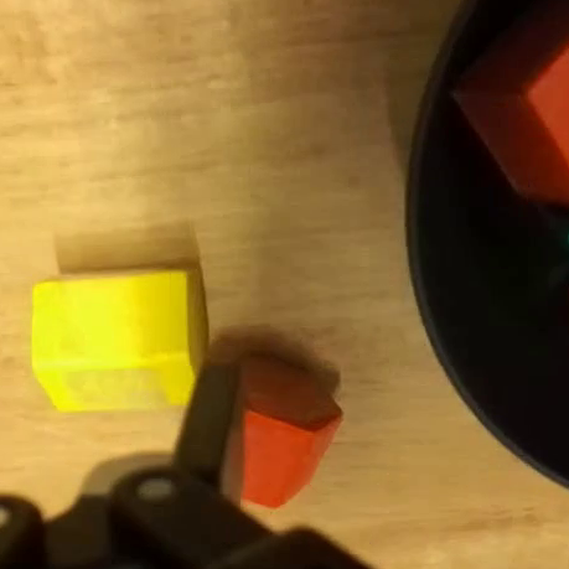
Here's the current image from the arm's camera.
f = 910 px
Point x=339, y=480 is 0 mm above the tabletop.
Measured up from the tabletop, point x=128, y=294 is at 29 mm.
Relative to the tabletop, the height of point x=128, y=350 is 38 mm.
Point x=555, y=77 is 47 mm above the tabletop.
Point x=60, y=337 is 36 mm above the tabletop.
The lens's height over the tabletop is 247 mm.
